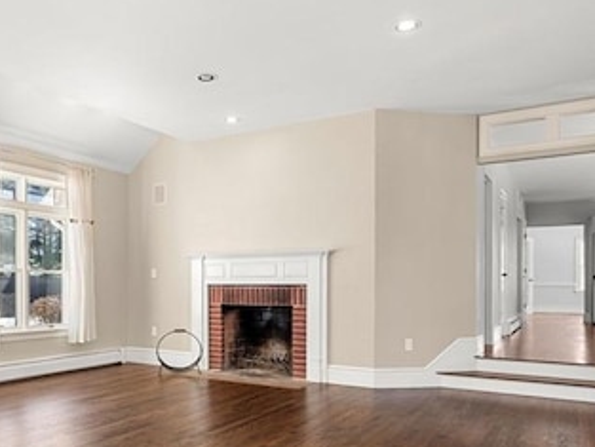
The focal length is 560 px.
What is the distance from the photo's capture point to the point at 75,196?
6.97m

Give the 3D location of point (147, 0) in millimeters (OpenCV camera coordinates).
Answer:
(-1002, -1445, 3730)

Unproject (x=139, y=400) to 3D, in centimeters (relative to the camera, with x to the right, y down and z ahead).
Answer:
(-152, 171, 511)

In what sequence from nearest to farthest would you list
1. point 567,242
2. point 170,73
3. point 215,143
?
1. point 170,73
2. point 215,143
3. point 567,242

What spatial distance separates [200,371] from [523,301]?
870cm

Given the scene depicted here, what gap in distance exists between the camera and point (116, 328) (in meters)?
7.62

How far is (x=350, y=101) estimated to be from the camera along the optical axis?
6162 mm

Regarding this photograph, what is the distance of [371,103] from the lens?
6.24 metres

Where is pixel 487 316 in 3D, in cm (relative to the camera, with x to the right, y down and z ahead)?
(230, 122, 763)

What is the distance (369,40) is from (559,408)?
11.8ft

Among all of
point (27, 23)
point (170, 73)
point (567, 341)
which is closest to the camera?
point (27, 23)

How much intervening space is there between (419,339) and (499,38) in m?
3.06

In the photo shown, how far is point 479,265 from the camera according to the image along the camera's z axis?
22.8 ft

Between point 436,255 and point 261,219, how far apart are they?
2024mm

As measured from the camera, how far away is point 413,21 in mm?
4366

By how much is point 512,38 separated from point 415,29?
0.79 metres

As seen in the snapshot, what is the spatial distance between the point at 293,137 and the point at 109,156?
2600 millimetres

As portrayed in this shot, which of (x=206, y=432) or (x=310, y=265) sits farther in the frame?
(x=310, y=265)

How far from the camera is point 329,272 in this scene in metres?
6.54

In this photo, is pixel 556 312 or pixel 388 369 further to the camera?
pixel 556 312

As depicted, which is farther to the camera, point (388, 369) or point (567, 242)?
point (567, 242)

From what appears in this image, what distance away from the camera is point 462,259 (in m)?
6.53

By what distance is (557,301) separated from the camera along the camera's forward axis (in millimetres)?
15844
